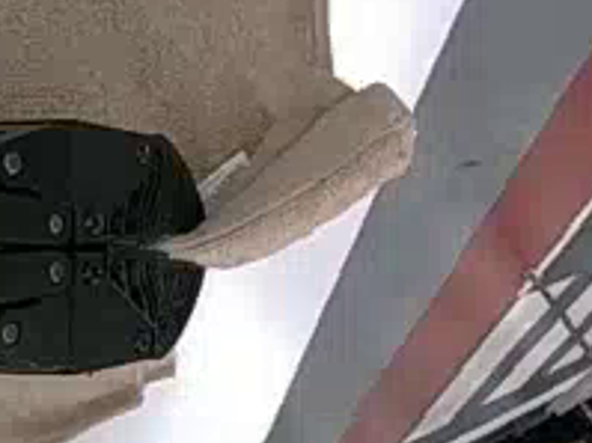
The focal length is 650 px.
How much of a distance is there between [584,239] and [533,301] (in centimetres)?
66.8

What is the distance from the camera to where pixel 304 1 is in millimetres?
383

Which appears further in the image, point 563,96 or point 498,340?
point 498,340

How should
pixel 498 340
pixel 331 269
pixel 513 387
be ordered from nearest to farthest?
pixel 331 269 < pixel 498 340 < pixel 513 387

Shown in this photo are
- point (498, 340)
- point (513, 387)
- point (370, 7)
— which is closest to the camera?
point (370, 7)

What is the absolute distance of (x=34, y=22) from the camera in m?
0.34

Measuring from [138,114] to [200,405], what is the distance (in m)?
0.50

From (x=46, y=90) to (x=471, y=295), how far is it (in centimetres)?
328.4

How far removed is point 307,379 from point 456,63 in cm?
188.4

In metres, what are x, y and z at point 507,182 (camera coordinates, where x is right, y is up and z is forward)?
(0.874, 0.163, 2.572)

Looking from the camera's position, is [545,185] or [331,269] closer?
[331,269]

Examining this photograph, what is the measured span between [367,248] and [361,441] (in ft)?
8.71

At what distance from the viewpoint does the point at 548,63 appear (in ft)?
6.72

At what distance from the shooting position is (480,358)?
4.51 meters

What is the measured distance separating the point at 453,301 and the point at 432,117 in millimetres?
1627

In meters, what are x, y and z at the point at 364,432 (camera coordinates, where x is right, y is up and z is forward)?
(0.488, -1.494, 4.495)

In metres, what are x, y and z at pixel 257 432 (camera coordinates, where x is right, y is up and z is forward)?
(-0.052, -0.305, 0.944)

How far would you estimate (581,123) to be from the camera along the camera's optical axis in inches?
97.23

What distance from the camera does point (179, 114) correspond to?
0.39m

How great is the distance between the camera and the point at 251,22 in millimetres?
380

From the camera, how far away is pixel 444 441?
627.7 cm

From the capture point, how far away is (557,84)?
85.38 inches
